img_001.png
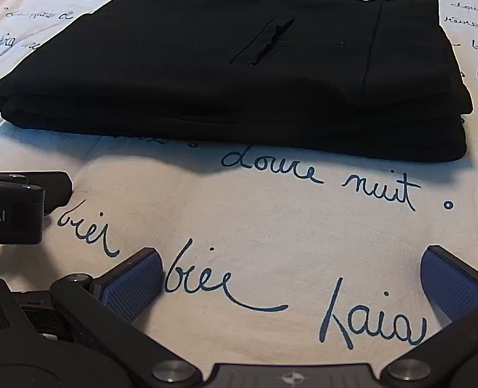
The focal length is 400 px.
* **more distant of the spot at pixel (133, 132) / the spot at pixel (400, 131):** spot at pixel (133, 132)
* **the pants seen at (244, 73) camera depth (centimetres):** 18.5
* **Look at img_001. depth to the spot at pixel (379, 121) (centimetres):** 17.2
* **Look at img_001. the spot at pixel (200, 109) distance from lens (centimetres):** 19.3
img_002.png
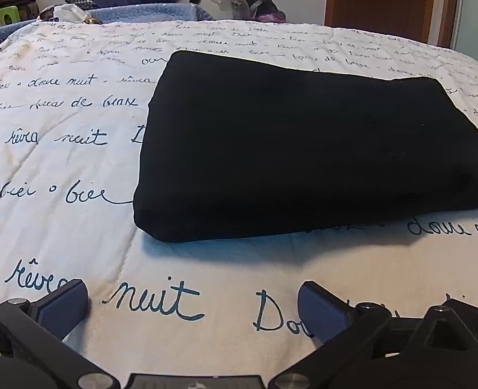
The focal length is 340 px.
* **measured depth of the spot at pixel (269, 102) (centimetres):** 24.5
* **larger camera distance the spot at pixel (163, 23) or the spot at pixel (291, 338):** spot at pixel (163, 23)
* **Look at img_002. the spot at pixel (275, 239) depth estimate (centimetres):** 18.0
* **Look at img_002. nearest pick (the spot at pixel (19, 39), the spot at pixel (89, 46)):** spot at pixel (89, 46)
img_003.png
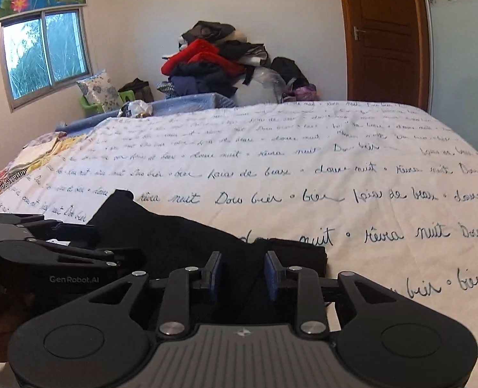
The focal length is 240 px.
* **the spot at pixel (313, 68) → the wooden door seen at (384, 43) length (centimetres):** 75.6
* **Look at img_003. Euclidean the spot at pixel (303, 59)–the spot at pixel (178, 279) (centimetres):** 237.5
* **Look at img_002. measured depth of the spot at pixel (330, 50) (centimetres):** 47.8
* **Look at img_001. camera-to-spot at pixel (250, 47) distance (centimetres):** 21.5
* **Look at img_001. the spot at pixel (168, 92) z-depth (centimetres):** 18.9
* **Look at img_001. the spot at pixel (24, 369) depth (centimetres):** 5.8
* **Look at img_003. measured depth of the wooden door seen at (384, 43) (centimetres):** 157.1
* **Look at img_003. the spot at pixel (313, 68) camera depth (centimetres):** 198.4
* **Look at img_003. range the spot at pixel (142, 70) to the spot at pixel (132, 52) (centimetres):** 28.3
